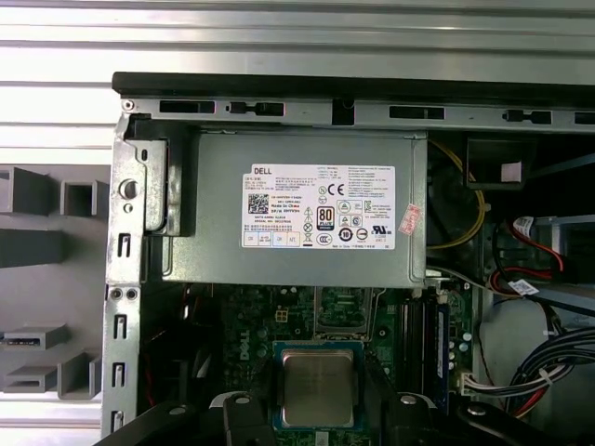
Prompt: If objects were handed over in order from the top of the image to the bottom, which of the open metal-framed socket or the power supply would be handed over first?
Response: The power supply.

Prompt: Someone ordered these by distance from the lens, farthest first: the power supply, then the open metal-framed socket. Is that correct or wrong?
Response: Wrong.

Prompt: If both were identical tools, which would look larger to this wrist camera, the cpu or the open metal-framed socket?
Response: The cpu.

